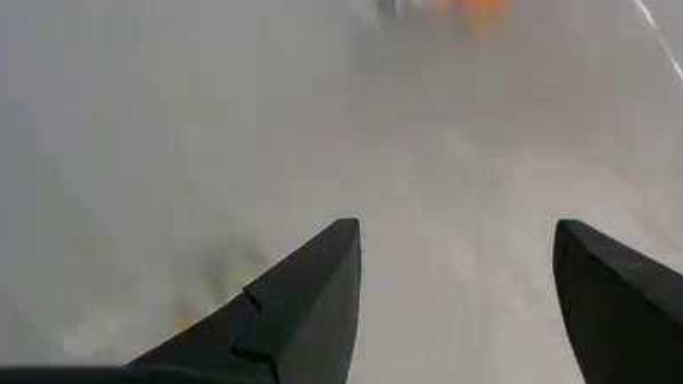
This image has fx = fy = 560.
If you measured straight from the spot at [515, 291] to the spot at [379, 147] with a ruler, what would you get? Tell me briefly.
approx 7 cm
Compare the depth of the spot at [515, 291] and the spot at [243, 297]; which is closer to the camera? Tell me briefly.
The nearer one is the spot at [243, 297].
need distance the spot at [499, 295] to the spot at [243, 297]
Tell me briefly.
Close to 13 cm.
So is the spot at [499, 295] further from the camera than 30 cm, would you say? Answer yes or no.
No.
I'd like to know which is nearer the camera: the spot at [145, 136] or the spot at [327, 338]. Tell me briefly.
Closer: the spot at [327, 338]
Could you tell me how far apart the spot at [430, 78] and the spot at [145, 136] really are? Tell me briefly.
Around 10 cm, point to point.
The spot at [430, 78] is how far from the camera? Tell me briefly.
The spot at [430, 78] sits about 17 cm away.
